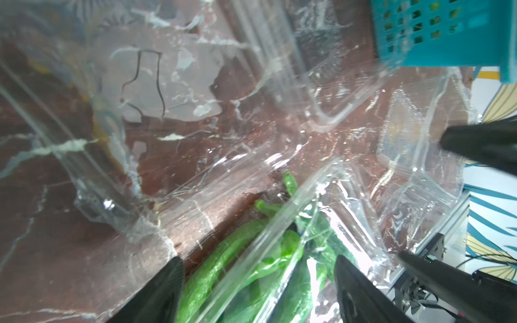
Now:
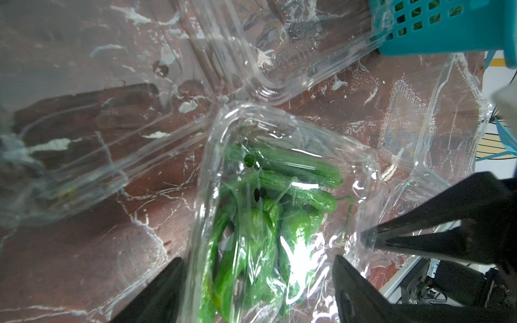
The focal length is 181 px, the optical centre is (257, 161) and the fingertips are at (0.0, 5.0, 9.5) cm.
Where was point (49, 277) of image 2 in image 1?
[60, 280]
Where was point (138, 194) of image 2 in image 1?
[152, 196]
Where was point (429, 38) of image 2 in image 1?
[429, 52]
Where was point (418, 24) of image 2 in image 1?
[419, 38]
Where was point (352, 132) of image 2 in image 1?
[353, 138]
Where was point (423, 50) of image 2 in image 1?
[422, 63]
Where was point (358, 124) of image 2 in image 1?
[360, 130]
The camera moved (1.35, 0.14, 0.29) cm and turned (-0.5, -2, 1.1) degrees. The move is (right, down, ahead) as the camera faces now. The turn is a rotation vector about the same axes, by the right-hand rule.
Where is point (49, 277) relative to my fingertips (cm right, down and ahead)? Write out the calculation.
Same point in image 1: (60, 280)
Lens distortion: small
Without the rotation = (60, 280) rotated by (0.5, 2, -1.1) degrees = (77, 277)
Shift in x = 77 − 49 = 28 px
Pixels from centre = 77 − 257 = -180 px
Depth = (focal length × move right − pixels from centre × move ahead) / shift = (181 × 1.35 − (-180) × 0.29) / 28 = (244.35 − (-52.2)) / 28 = 296.55 / 28 = 10.6 cm
Right of the camera ≈ -12.3 cm
Down from the camera ≈ 6.4 cm
Offset = (right, down, depth) − fingertips = (-12.3, 6.4, 10.6) − (0.0, 5.0, 9.5) = (-12.3, 1.4, 1.1) cm
Is that point where the fingertips would close? no
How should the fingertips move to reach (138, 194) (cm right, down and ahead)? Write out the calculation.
Same point in image 1: (152, 196)
Lens distortion: small
Without the rotation = (152, 196) rotated by (0.5, 2, -1.1) degrees = (161, 196)
Shift in x = 161 − 138 = 23 px
Pixels from centre = 161 − 257 = -96 px
Depth = (focal length × move right − pixels from centre × move ahead) / shift = (181 × 1.35 − (-96) × 0.29) / 23 = (244.35 − (-27.84)) / 23 = 272.19 / 23 = 11.8 cm
Right of the camera = (x − centre x) × depth / focal length = (138 − 257) × 11.8 / 181 = -7.8 cm
Down from the camera = (y − centre y) × depth / focal length = (194 − 161) × 11.8 / 181 = 2.2 cm
Offset = (right, down, depth) − fingertips = (-7.8, 2.2, 11.8) − (0.0, 5.0, 9.5) = (-7.8, -2.8, 2.3) cm
Is that point where the fingertips would close? no
